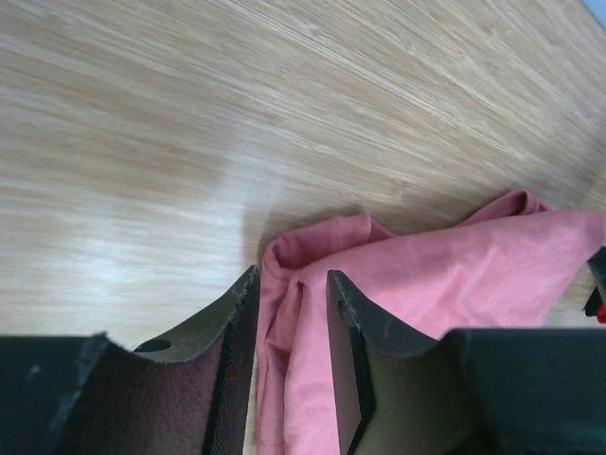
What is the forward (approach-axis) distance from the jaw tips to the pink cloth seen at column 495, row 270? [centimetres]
5.7 centimetres.

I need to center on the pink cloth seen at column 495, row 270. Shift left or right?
Right.

